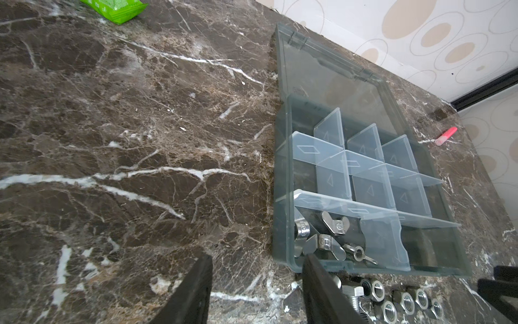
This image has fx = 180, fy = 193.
**Question:** Swiping the green packet at x=117, y=10 away from the gripper: right or left, from the camera's view?
**Answer:** left

**Question:** Suppose the lens faces north horizontally: is the green packet at x=117, y=10 more to the east or west of the image centre?
**Answer:** west

